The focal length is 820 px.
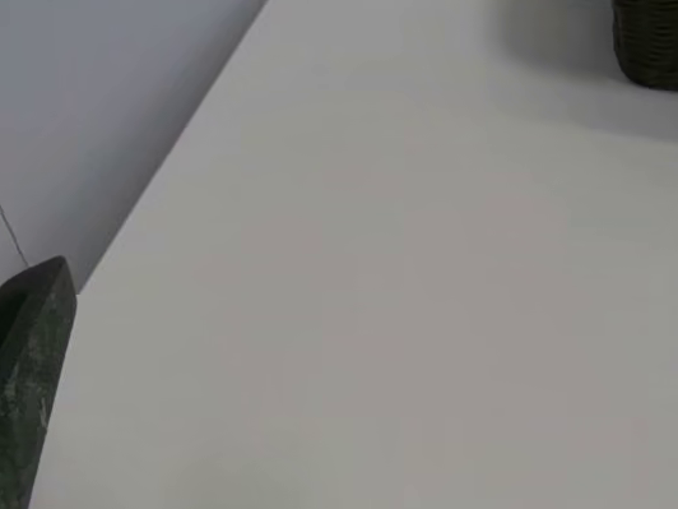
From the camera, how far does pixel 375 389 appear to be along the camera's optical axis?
1.222ft

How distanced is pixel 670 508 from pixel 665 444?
0.030 metres

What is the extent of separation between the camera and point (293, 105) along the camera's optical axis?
1.721 ft

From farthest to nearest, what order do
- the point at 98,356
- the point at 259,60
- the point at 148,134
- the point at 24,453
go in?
the point at 259,60
the point at 148,134
the point at 98,356
the point at 24,453

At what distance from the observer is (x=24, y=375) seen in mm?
98

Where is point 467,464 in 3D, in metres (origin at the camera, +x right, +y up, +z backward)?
(0.054, -0.089, -0.344)

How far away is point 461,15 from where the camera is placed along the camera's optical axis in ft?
1.934

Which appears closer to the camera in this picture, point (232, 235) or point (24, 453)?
point (24, 453)

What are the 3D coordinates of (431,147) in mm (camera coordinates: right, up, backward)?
(54, 62, -490)

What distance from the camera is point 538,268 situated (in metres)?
0.420

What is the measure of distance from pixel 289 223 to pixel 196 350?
3.73 inches

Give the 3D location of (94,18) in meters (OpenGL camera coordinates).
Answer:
(-0.130, 0.125, -0.443)

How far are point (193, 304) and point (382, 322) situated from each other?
0.096m

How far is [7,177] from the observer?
0.401m

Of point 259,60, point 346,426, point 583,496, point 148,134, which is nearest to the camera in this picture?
point 583,496

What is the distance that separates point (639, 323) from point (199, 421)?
21.2 centimetres

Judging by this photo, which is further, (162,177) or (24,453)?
(162,177)

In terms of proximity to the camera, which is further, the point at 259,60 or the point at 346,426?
the point at 259,60

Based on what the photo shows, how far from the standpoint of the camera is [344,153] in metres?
0.490

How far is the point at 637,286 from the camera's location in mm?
409

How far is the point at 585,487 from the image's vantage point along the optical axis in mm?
334

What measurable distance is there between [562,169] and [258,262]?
181mm

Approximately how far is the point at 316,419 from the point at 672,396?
0.518ft
